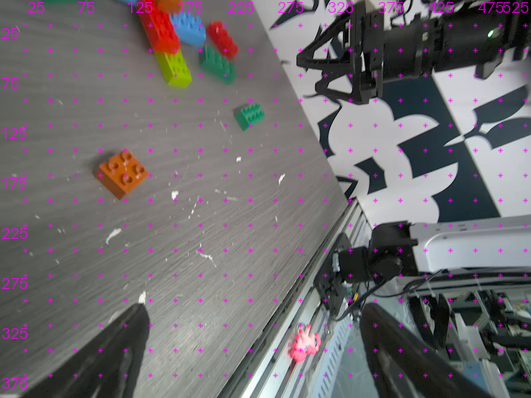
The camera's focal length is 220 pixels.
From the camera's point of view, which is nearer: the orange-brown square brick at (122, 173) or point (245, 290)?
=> The orange-brown square brick at (122, 173).
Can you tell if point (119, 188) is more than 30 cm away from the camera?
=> No.
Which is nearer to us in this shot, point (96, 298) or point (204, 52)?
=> Point (96, 298).
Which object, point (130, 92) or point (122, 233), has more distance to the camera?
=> Point (130, 92).
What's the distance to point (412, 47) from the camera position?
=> Around 26.0 cm.
